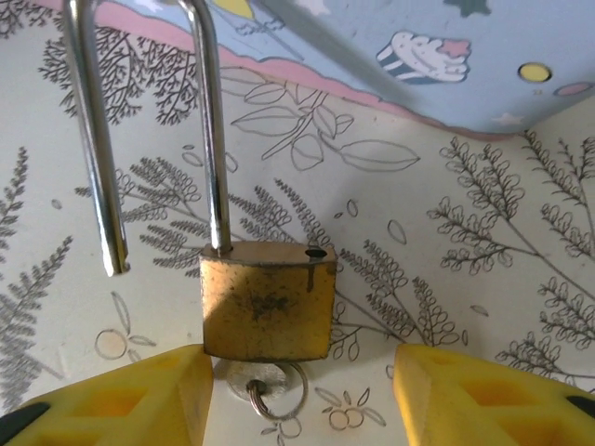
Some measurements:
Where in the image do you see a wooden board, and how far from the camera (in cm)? I don't see any wooden board in this image.
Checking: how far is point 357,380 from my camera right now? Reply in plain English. It's roughly 9.4 centimetres from the lens.
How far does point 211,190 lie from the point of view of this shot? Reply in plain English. 7.8 centimetres or so.
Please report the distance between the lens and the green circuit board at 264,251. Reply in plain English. I can't find the green circuit board in this picture.
